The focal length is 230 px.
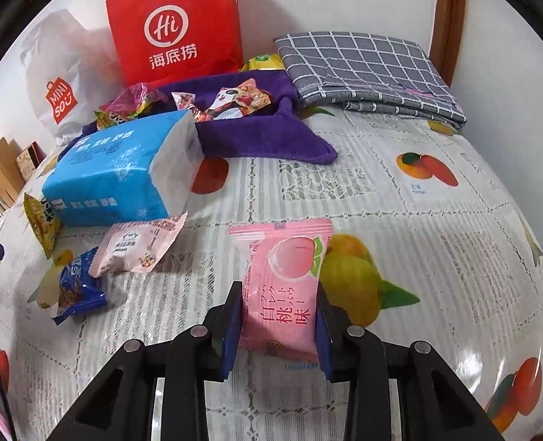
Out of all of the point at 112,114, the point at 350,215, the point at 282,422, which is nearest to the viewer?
the point at 282,422

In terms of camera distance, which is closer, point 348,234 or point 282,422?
point 282,422

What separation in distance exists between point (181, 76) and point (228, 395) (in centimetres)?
44.8

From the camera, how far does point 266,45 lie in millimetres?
375

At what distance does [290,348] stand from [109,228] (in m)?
0.177

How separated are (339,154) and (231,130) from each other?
0.344 ft

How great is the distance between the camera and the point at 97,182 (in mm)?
129

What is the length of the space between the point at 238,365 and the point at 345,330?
5.9 cm

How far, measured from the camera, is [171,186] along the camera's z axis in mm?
152

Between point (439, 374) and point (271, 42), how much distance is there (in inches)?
21.28

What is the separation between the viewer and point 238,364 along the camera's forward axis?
97 millimetres

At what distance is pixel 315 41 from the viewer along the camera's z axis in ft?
1.066

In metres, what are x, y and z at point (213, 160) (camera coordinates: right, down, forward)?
(-0.056, -0.059, 0.210)

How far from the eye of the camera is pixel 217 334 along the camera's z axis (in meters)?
0.074

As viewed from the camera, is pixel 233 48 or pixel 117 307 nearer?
pixel 117 307

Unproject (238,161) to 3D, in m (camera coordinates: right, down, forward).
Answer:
(-0.031, -0.055, 0.206)

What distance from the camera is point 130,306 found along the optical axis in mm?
119

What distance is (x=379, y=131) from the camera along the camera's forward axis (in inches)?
9.49

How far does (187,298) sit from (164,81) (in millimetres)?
401

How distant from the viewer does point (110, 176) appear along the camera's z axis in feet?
0.415

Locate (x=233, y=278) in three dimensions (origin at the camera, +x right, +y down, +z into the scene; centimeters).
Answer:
(-2.3, 3.5, 13.2)

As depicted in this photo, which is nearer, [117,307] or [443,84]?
[117,307]

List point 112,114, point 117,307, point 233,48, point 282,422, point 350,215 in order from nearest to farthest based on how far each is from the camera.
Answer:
point 282,422 → point 117,307 → point 350,215 → point 112,114 → point 233,48
